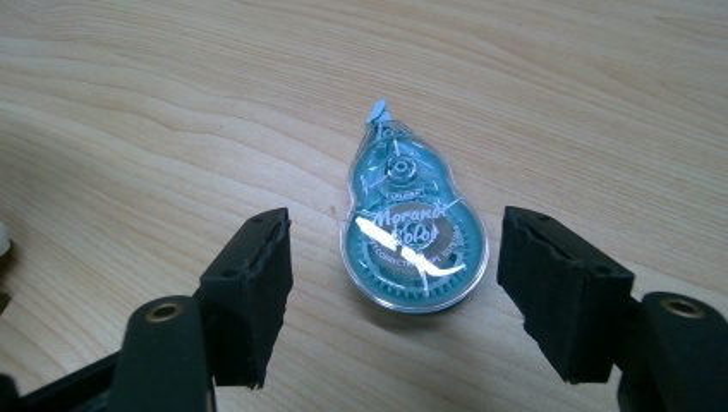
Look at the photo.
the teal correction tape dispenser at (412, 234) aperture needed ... 4.9 cm
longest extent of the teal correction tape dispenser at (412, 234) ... 6.9 cm
